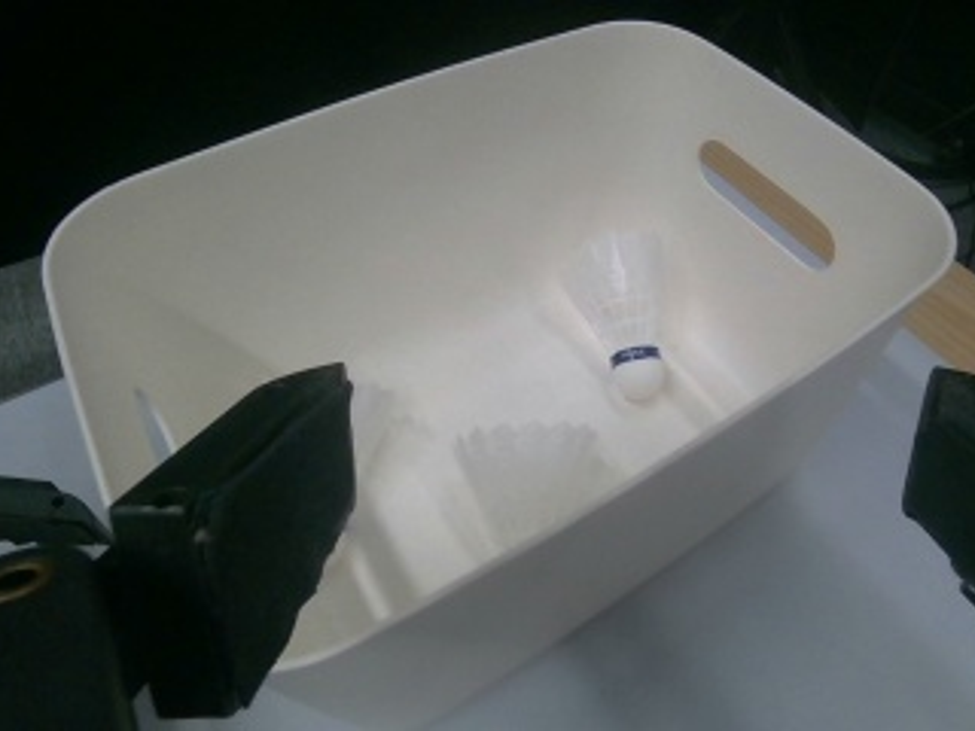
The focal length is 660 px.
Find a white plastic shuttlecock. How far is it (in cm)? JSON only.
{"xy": [613, 272], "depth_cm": 33.4}
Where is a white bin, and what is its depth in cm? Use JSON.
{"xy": [361, 239], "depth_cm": 29.1}
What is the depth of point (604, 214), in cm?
36.1
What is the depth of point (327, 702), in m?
0.166
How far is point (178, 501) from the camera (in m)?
0.059
